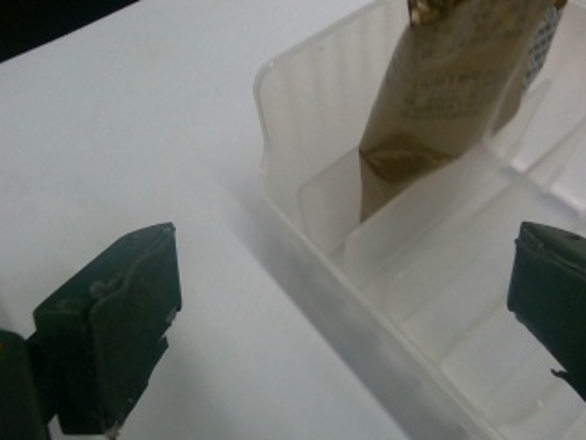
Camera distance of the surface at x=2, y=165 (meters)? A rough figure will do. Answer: 0.28 m
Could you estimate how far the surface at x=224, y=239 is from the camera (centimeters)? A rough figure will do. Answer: 23 cm
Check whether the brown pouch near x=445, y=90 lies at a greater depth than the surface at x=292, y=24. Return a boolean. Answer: false
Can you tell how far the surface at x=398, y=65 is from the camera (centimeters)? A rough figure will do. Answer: 12 cm
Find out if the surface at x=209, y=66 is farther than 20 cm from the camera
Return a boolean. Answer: true
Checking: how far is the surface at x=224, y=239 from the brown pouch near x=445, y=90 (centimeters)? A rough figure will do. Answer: 15 cm
